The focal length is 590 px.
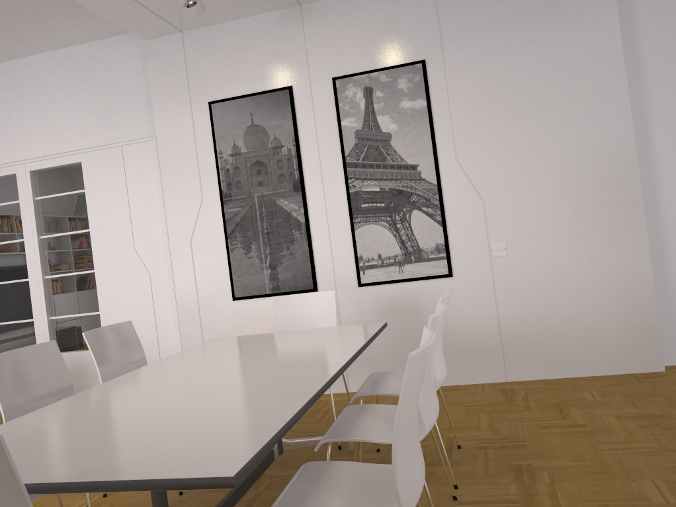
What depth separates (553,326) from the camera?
15.1 feet

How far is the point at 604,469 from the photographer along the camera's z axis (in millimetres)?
2859

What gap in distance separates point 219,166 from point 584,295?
321 centimetres

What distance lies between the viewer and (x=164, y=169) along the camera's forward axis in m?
5.31

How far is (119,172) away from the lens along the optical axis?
5602 millimetres

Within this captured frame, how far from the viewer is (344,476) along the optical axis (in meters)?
1.95

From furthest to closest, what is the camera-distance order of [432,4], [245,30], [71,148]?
[71,148], [245,30], [432,4]

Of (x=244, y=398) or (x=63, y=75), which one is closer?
(x=244, y=398)

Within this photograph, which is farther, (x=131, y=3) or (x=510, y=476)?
(x=131, y=3)

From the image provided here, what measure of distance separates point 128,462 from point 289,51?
411 centimetres

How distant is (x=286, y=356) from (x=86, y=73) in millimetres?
4153

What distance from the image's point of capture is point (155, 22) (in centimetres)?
495

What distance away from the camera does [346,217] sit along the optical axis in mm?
4939

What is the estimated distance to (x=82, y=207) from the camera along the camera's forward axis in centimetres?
576

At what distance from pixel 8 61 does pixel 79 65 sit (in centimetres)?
83

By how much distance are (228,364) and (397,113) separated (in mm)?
2737

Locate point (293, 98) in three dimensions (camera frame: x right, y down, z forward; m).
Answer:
(-0.38, -1.33, 5.00)

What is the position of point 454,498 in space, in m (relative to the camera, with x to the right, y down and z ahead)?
(0.54, 1.13, 2.73)

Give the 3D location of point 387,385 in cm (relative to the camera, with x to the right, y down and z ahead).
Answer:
(26, 69, 310)

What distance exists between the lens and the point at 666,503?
246 cm

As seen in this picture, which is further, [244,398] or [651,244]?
[651,244]

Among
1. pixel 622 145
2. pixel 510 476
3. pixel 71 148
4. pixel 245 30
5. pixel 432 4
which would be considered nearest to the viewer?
pixel 510 476

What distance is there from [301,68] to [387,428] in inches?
137
